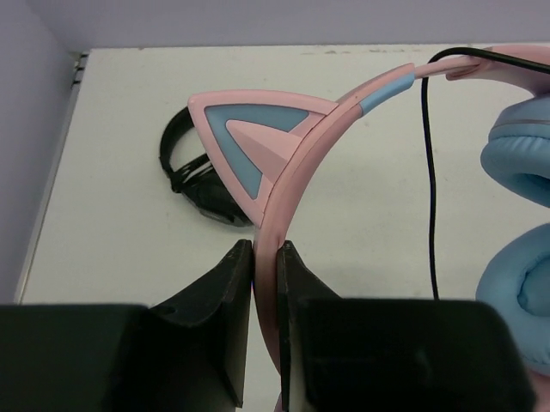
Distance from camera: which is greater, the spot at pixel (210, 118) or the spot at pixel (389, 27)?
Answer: The spot at pixel (389, 27)
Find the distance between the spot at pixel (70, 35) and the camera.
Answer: Around 56.1 centimeters
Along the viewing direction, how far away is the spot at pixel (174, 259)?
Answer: Around 44.7 centimeters
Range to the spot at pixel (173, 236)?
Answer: Around 45.8 centimeters
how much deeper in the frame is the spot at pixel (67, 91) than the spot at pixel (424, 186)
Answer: Around 10.9 centimeters
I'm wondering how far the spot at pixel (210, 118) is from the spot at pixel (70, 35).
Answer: Around 60.4 centimeters
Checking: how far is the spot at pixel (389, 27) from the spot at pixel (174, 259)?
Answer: Around 49.1 centimeters
